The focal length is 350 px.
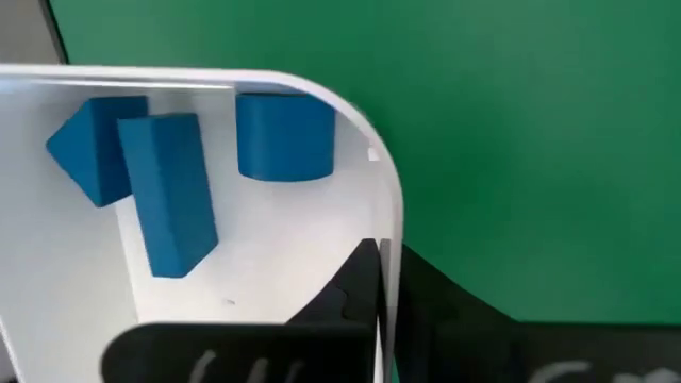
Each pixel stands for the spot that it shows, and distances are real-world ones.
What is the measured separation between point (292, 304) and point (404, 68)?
0.12 metres

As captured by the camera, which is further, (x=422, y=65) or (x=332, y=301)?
(x=422, y=65)

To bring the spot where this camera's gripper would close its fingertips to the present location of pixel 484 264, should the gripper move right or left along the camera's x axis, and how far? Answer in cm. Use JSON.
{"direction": "right", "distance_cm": 5.5}

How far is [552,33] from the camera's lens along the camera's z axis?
12.9cm

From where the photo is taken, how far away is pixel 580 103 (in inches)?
5.14

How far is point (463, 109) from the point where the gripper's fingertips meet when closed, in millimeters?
78

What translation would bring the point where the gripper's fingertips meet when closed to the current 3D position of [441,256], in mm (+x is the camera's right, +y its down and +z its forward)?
(37, 12, 55)

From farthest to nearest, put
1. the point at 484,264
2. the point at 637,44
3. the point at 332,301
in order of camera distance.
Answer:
the point at 484,264
the point at 637,44
the point at 332,301

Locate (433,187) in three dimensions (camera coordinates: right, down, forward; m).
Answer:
(0.042, -0.003, 0.159)

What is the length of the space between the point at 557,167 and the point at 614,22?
0.05 m

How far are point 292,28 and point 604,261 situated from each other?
0.17 meters

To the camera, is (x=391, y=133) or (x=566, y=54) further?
(x=391, y=133)

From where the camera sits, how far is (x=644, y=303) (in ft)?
0.45

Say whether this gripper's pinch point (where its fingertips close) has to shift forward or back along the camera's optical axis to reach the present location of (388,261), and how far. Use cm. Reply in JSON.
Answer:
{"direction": "back", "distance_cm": 2.7}

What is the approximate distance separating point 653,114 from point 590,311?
8.2 centimetres

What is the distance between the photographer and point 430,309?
6.3 cm

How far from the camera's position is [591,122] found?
0.13 m

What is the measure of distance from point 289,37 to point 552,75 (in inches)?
4.61

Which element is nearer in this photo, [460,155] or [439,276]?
[439,276]

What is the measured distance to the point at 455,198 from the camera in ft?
0.51

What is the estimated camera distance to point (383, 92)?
157mm

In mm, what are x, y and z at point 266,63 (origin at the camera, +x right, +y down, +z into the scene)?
(-39, -67, 176)

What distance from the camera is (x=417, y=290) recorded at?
7.0 centimetres

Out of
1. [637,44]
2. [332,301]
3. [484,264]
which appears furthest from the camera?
[484,264]

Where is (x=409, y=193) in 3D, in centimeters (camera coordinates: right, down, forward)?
(3.2, 0.0, 16.4)

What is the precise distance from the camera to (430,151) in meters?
0.16

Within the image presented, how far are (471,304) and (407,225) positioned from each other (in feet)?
0.34
